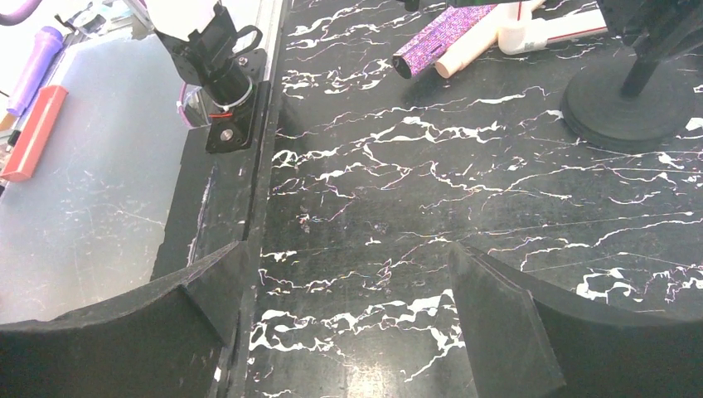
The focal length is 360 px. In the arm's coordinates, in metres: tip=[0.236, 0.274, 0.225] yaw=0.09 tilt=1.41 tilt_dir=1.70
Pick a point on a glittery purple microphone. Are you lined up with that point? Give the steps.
Glittery purple microphone: pixel (423, 50)
Going straight down, the gripper lands at: (408, 336)
Gap right in the image ≈ 0.054 m
Gap up in the image ≈ 0.307 m
Image right, in the arm's axes = (cos(yaw), sin(yaw)) = (cos(0.09), sin(0.09)) = (0.996, 0.090)
Image up, in the arm's axes = (-sin(yaw), cos(yaw)) = (-0.090, 0.996)
Move = gap right · image right + gap up · image up = 0.054 · (0.996, 0.090) + 0.307 · (-0.090, 0.996) = (0.026, 0.311) m
New position = tip + move = (0.236, 0.274) + (0.026, 0.311) = (0.262, 0.585) m
Length of the move = √(0.026² + 0.311²) = 0.312 m
Lined up (within 0.02 m)? 0.312 ≥ 0.02, so no
